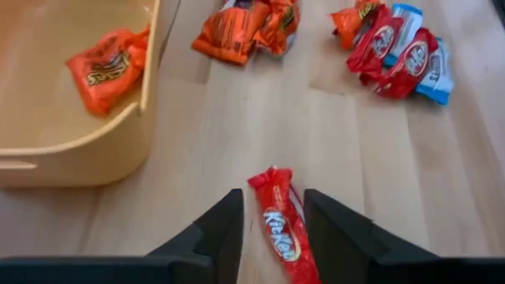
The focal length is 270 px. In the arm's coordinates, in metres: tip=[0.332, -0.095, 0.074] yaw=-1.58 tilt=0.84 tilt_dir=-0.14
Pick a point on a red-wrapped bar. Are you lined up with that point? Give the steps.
Red-wrapped bar: at (284, 240)
Spot straight below the gripper: (249, 237)
Offset right in the image ≈ 0.020 m
Offset up in the image ≈ -0.005 m
Image right, in the arm's axes = (cos(yaw), sin(yaw)) = (cos(-1.58), sin(-1.58)) = (-0.009, -1.000)
Image up, in the arm's axes = (-sin(yaw), cos(yaw)) = (1.000, -0.009)
Move = offset right * image right + offset up * image up = 0.020 * (-0.009, -1.000) + (-0.005) * (1.000, -0.009) = (-0.005, -0.020) m
New position = tip + move = (0.332, -0.095) + (-0.005, -0.020) = (0.327, -0.115) m
Length of the move = sqrt((-0.005)^2 + (-0.020)^2) = 0.021 m
Lined up (within 0.02 m)? 0.021 >= 0.02, so no
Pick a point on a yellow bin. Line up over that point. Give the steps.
Yellow bin: at (80, 159)
Spot straight below the gripper: (249, 237)
Offset right in the image ≈ -0.086 m
Offset up in the image ≈ 0.021 m
Image right, in the arm's axes = (cos(yaw), sin(yaw)) = (cos(-1.58), sin(-1.58)) = (-0.009, -1.000)
Image up, in the arm's axes = (-sin(yaw), cos(yaw)) = (1.000, -0.009)
Move = offset right * image right + offset up * image up = -0.086 * (-0.009, -1.000) + 0.021 * (1.000, -0.009) = (0.022, 0.086) m
New position = tip + move = (0.332, -0.095) + (0.022, 0.086) = (0.354, -0.009) m
Length of the move = sqrt(0.022^2 + 0.086^2) = 0.089 m
Already lined up (within 0.02 m)? 0.089 >= 0.02, so no
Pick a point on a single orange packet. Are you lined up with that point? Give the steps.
Single orange packet: at (105, 68)
Spot straight below the gripper: (249, 237)
Offset right in the image ≈ -0.109 m
Offset up in the image ≈ 0.113 m
Image right, in the arm's axes = (cos(yaw), sin(yaw)) = (cos(-1.58), sin(-1.58)) = (-0.009, -1.000)
Image up, in the arm's axes = (-sin(yaw), cos(yaw)) = (1.000, -0.009)
Move = offset right * image right + offset up * image up = -0.109 * (-0.009, -1.000) + 0.113 * (1.000, -0.009) = (0.114, 0.108) m
New position = tip + move = (0.332, -0.095) + (0.114, 0.108) = (0.446, 0.013) m
Length of the move = sqrt(0.114^2 + 0.108^2) = 0.157 m
Lined up (within 0.02 m)? 0.157 >= 0.02, so no
